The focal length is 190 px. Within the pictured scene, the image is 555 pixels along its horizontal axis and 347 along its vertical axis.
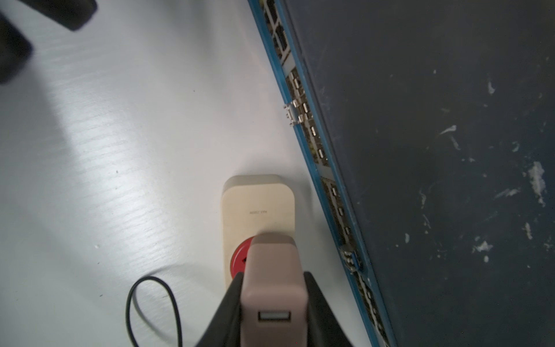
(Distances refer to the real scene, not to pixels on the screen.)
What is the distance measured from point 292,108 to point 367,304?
5.98 inches

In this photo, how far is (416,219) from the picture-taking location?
0.120 m

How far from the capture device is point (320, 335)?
2.43 inches

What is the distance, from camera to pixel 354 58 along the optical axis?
0.335ft

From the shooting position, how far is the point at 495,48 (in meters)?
0.115

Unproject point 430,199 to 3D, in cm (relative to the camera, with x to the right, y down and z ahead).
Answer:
(9.8, 1.7, 12.1)

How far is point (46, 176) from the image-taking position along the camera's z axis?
12.1cm

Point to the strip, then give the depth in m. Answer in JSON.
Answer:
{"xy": [256, 203], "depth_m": 0.115}

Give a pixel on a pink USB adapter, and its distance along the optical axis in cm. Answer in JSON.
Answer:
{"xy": [275, 269], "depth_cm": 8.1}

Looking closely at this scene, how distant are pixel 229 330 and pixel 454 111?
0.156m

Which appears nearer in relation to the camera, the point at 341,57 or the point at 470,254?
the point at 341,57

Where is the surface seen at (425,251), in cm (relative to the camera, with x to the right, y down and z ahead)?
(9.8, 4.8, 12.5)

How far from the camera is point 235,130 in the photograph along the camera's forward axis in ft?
0.449

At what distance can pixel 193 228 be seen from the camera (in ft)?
0.454

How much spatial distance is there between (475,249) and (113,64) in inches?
10.27

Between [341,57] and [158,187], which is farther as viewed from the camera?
[158,187]

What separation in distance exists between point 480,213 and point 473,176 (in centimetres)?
2.5

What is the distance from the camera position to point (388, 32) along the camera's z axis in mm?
103
